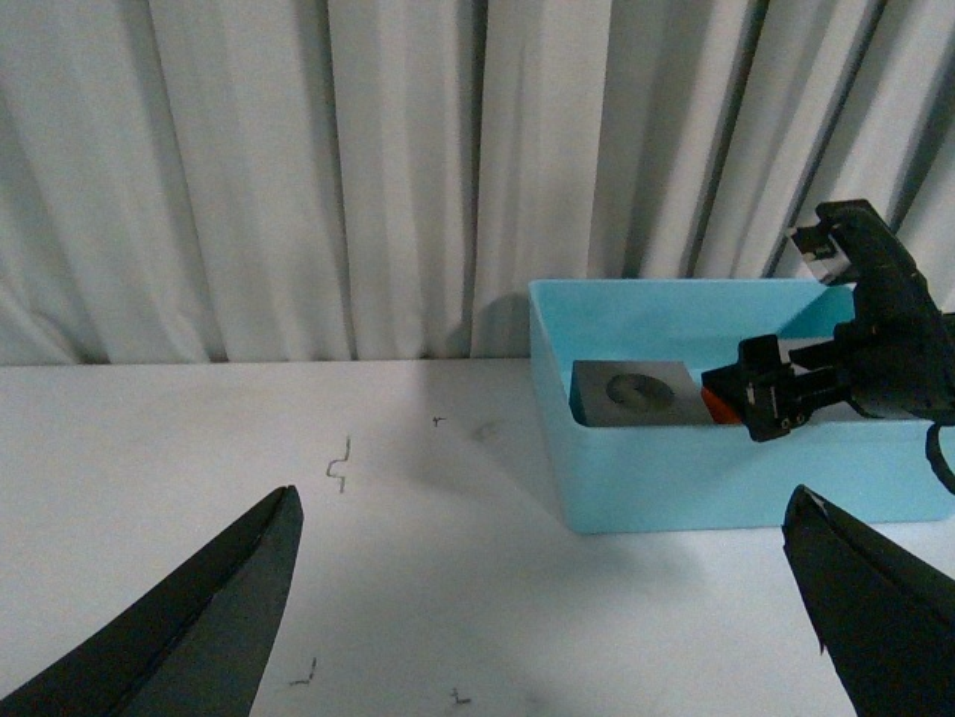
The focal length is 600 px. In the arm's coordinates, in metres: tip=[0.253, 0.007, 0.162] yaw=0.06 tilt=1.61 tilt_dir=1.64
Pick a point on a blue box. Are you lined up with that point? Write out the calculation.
Blue box: at (628, 478)
Where the gripper would land if lowered straight down: below the picture
Gap right in the picture ≈ 0.098 m
Gap up in the picture ≈ 0.236 m
Picture right, in the arm's axes = (cos(yaw), sin(yaw)) = (cos(0.06), sin(0.06)) = (0.998, 0.060)
Picture up, in the arm's axes = (-sin(yaw), cos(yaw)) = (-0.060, 0.998)
Move = gap right × picture right + gap up × picture up = 0.098 × (0.998, 0.060) + 0.236 × (-0.060, 0.998) = (0.084, 0.241) m
Target = tip + move = (0.253, 0.007) + (0.084, 0.241) = (0.337, 0.248) m
Length of the move = √(0.084² + 0.241²) = 0.255 m
Lined up (within 0.02 m)? 0.255 ≥ 0.02, so no
